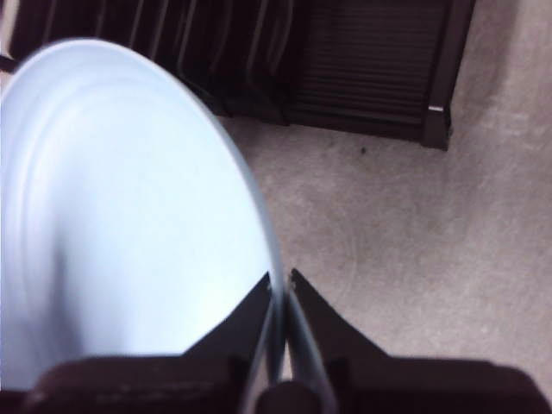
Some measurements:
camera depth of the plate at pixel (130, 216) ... 7.0 inches
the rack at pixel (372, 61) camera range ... 11.1 inches
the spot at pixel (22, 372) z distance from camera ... 7.9 inches
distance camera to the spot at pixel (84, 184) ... 7.5 inches
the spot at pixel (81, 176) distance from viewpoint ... 7.5 inches
